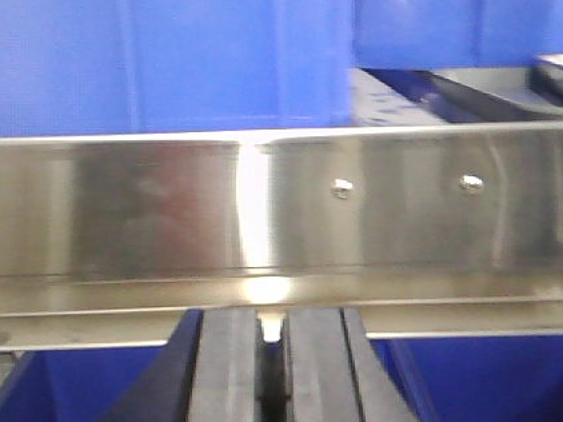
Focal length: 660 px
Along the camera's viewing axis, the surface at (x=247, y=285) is 29.6 centimetres out.
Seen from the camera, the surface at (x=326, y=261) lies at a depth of 29.5 centimetres.
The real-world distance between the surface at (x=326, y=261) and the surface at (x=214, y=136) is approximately 7.5 centimetres.
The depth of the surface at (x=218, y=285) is 29.6 centimetres.
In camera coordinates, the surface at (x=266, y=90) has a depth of 29.5 centimetres.
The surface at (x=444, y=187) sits 28.7 centimetres from the camera.
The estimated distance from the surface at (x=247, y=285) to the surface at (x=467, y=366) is 69.7 centimetres.
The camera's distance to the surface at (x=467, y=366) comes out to 91.6 centimetres.
